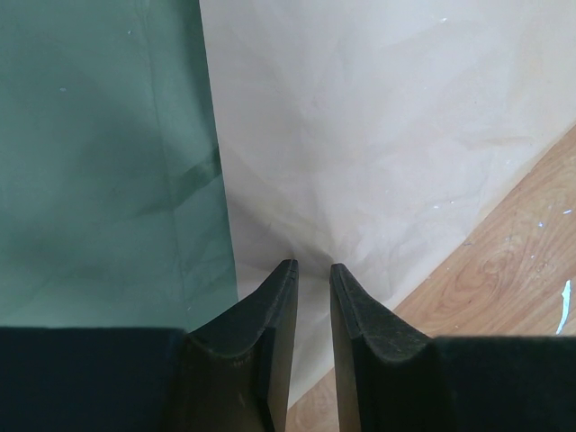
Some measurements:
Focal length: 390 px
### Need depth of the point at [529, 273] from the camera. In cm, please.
17.5 cm.

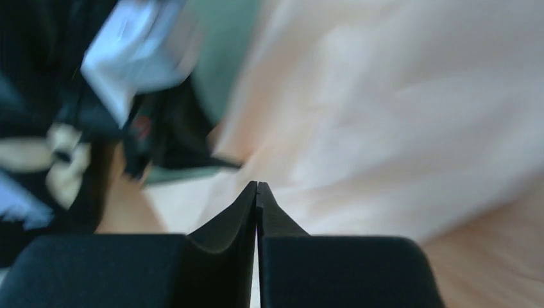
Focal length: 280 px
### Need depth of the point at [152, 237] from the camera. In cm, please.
3.3 cm.

